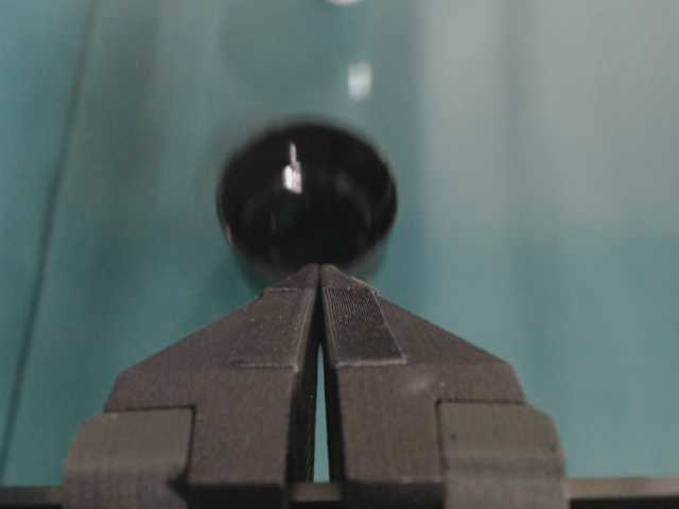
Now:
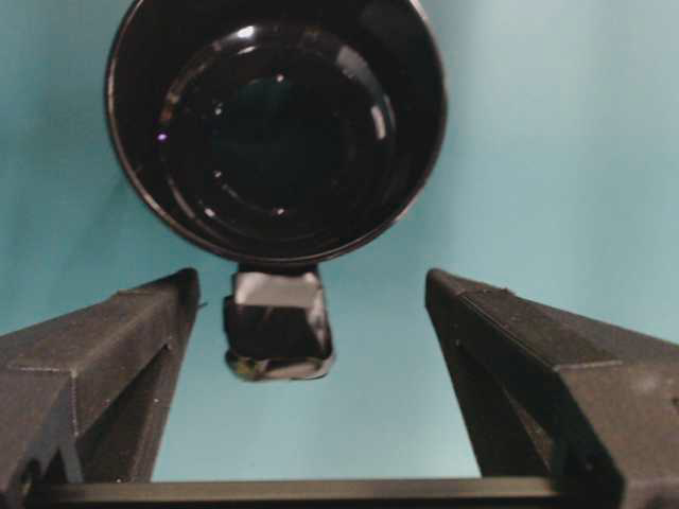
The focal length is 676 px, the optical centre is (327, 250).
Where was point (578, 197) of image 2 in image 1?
[512, 241]
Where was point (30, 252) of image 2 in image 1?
[157, 307]
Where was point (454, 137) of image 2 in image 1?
[424, 211]
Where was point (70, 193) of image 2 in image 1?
[181, 268]
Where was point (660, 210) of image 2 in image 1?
[570, 243]
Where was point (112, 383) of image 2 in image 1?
on the gripper
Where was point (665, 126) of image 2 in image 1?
[564, 191]
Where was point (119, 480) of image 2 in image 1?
on the gripper
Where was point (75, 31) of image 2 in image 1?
[180, 172]
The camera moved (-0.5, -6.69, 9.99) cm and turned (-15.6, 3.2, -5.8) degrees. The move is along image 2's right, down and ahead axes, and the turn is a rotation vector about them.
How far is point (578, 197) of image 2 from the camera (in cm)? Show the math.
In image 1: (512, 241)
Lens distortion: small
Without the rotation = (512, 241) rotated by (15.6, -3.2, 5.8) degrees = (487, 71)
Parallax in y = 71 − 197 = -126 px
Pixels from centre = 71 − 250 = -179 px
Depth = (focal length × move down − pixels from centre × move ahead) / parallax = (676 × (-6.69) − (-179) × 9.99) / (-126) = (-4522.44 − (-1788.21)) / (-126) = -2734.23 / (-126) = 21.7 cm
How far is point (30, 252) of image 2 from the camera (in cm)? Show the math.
In image 1: (157, 307)
Lens distortion: small
Without the rotation = (157, 307) rotated by (15.6, -3.2, 5.8) degrees = (117, 101)
Parallax in y = 101 − 252 = -151 px
Pixels from centre = 101 − 250 = -149 px
Depth = (focal length × move down − pixels from centre × move ahead) / parallax = (676 × (-6.69) − (-149) × 9.99) / (-151) = (-4522.44 − (-1488.51)) / (-151) = -3033.93 / (-151) = 20.1 cm
